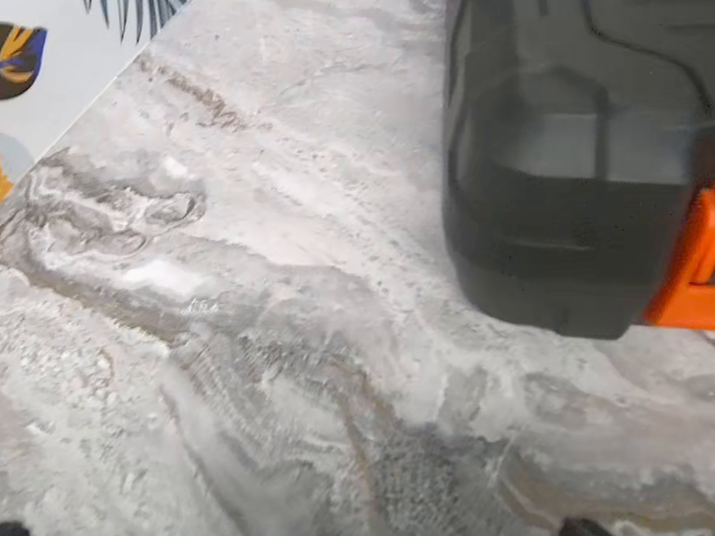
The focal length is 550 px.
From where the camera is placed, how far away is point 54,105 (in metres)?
0.326

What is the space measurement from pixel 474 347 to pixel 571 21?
0.097m

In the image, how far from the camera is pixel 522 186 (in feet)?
0.457

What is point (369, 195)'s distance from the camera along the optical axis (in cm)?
23.6

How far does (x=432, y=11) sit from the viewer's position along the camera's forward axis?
0.323 metres

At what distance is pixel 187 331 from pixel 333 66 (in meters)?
0.167

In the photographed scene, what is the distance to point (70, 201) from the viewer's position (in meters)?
0.249

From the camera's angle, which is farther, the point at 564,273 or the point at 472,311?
the point at 472,311

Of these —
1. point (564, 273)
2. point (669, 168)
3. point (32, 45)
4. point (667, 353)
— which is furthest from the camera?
point (32, 45)

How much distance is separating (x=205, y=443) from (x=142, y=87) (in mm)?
210

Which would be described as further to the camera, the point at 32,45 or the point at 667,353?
the point at 32,45

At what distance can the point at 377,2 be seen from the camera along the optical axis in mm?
338

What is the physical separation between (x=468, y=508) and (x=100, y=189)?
206mm

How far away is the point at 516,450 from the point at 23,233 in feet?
0.726

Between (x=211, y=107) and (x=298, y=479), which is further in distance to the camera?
(x=211, y=107)

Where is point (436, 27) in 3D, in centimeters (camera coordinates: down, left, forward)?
(-12.8, -4.3, 31.3)

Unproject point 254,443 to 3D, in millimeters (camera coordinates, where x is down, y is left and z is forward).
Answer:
(52, 34, 174)

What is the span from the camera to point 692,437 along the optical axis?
0.554 feet

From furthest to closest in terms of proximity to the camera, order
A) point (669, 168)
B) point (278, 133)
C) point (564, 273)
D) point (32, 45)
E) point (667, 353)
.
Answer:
point (32, 45) > point (278, 133) > point (667, 353) > point (564, 273) > point (669, 168)

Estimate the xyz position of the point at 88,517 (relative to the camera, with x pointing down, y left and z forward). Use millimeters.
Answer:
(71, 83, 163)

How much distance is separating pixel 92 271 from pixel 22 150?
14.2 centimetres

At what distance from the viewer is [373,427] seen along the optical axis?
176 millimetres

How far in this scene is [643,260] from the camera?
14.5 cm
